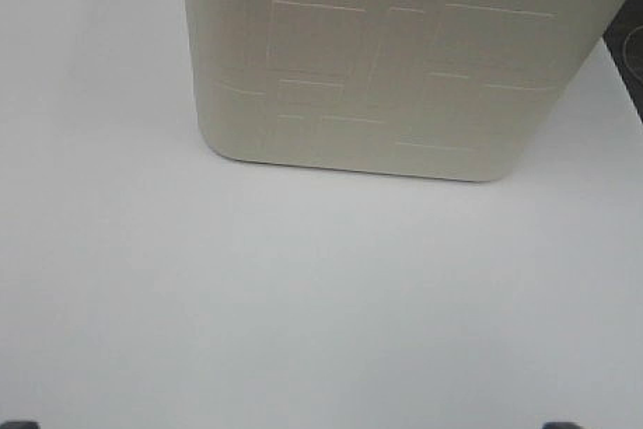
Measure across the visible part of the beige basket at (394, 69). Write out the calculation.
True size ≈ 20.1 cm
Edge pixels: (194, 79), (570, 79)
Size in pixels = 570 − 194 = 376 px
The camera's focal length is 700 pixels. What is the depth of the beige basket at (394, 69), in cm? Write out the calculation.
Distance = focal length × true size / size in pixels = 700 × 20.1 / 376 = 37.4 cm
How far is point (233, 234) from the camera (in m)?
0.425
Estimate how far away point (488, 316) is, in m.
0.410
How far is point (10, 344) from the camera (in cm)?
36.4
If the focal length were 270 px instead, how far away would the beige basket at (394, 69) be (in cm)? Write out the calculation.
Distance = focal length × true size / size in pixels = 270 × 20.1 / 376 = 14.4 cm
